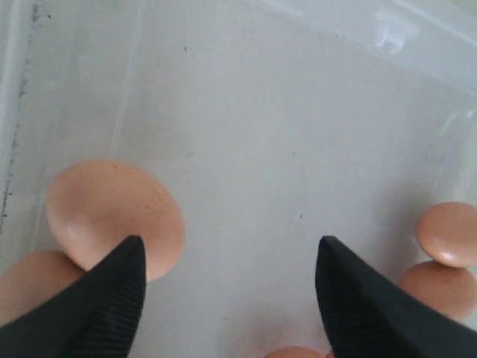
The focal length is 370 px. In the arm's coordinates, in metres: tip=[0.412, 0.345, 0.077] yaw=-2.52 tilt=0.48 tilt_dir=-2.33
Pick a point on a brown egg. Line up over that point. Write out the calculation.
Brown egg: at (101, 201)
Where the gripper would land: (194, 229)
Error right in the image ≈ -0.035 m
Error up in the image ≈ 0.019 m
Image right, in the arm's axes = (cos(yaw), sin(yaw)) = (cos(-2.52), sin(-2.52)) = (-0.813, -0.582)
Image up, in the arm's axes = (-sin(yaw), cos(yaw)) = (0.582, -0.813)
Move = error right × image right + error up × image up = -0.035 × (-0.813, -0.582) + 0.019 × (0.582, -0.813) = (0.040, 0.005) m
Target = tip + move = (0.412, 0.345) + (0.040, 0.005) = (0.452, 0.350) m
Length of the move = √(0.040² + 0.005²) = 0.040 m
Lined up already (within 0.02 m)? 0.040 ≥ 0.02, so no
